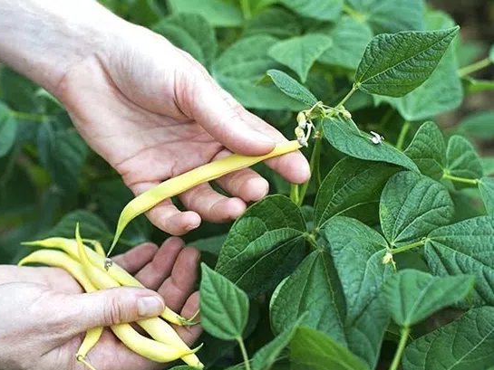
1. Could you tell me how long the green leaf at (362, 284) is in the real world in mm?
84mm
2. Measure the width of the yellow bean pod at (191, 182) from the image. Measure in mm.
9mm
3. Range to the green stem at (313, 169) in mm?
778mm
